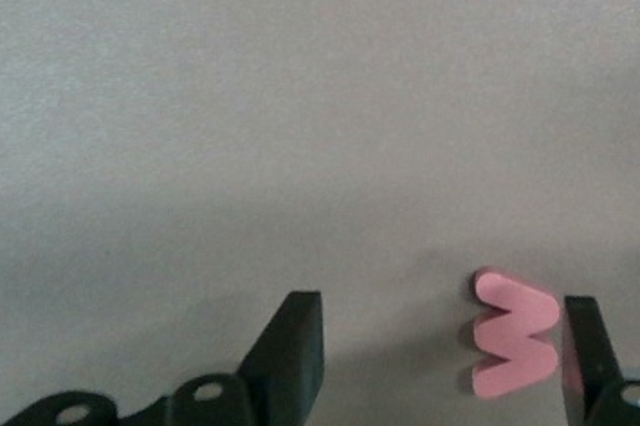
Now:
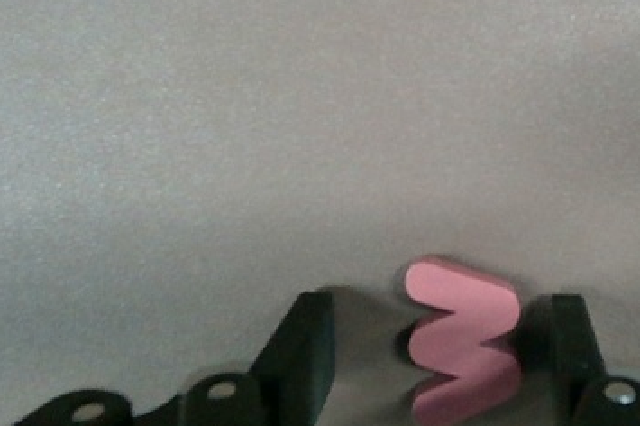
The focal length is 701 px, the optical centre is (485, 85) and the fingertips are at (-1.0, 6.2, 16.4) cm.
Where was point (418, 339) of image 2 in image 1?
[481, 330]
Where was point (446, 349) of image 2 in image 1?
[500, 338]
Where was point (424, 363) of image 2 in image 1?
[484, 348]
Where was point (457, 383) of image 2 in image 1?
[508, 365]
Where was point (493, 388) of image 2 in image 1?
[537, 370]
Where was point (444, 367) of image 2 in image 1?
[498, 351]
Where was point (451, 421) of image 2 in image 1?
[502, 393]
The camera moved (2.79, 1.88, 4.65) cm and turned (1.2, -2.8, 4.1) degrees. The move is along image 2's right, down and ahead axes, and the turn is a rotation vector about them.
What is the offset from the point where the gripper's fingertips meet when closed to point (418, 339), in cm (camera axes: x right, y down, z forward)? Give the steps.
Same point in image 1: (481, 330)
Lens distortion: small
With the camera's turn undone = (481, 330) rotated by (-1.2, 2.8, -4.1) degrees = (534, 345)
Parallax in x = 534 - 418 = 116 px
Pixels from centre = 534 - 485 = 49 px
Depth = (focal length * move right - pixels from centre * move ahead) / parallax = (701 * 2.79 - 49 * 4.65) / 116 = (1955.79 - 227.85) / 116 = 1727.94 / 116 = 14.9 cm
Right of the camera = (x - centre x) * depth / focal length = (418 - 485) * 14.9 / 701 = -1.4 cm
Down from the camera = (y - centre y) * depth / focal length = (339 - 85) * 14.9 / 701 = 5.4 cm
Offset = (right, down, depth) - fingertips = (-1.4, 5.4, 14.9) - (-1.0, 6.2, 16.4) = (-0.4, -0.8, -1.5) cm
Between the fingers? yes
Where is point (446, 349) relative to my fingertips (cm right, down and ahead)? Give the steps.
Same point in image 1: (500, 338)
Lens distortion: small
With the camera's turn undone = (500, 338) rotated by (-1.2, 2.8, -4.1) degrees = (553, 352)
Parallax in x = 553 - 446 = 107 px
Pixels from centre = 553 - 485 = 68 px
Depth = (focal length * move right - pixels from centre * move ahead) / parallax = (701 * 2.79 - 68 * 4.65) / 107 = (1955.79 - 316.2) / 107 = 1639.59 / 107 = 15.3 cm
Right of the camera = (x - centre x) * depth / focal length = (446 - 485) * 15.3 / 701 = -0.9 cm
Down from the camera = (y - centre y) * depth / focal length = (349 - 85) * 15.3 / 701 = 5.8 cm
Offset = (right, down, depth) - fingertips = (-0.9, 5.8, 15.3) - (-1.0, 6.2, 16.4) = (0.1, -0.4, -1.1) cm
Between the fingers? yes
